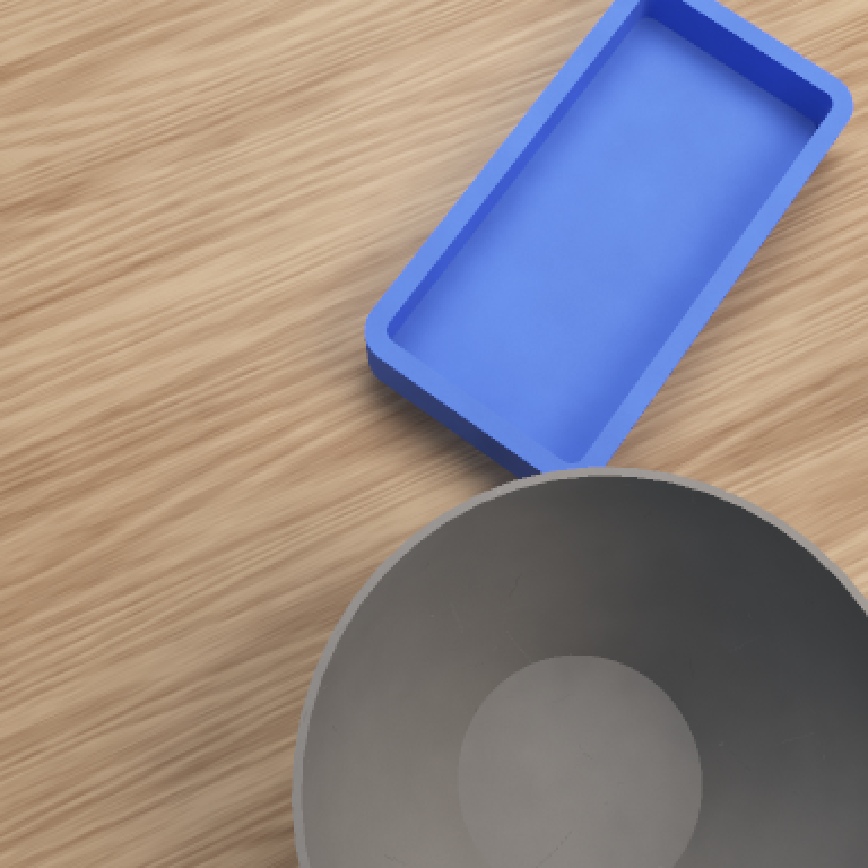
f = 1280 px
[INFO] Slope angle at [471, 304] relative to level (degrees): 0
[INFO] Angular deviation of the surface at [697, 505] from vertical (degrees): 13
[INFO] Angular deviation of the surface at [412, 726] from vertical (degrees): 38
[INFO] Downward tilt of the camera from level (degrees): 76
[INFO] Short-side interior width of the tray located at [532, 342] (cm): 8.2
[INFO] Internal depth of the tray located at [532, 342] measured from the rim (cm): 2.0
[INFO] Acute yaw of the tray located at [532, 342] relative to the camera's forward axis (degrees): 32
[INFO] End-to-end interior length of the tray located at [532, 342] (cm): 17.3
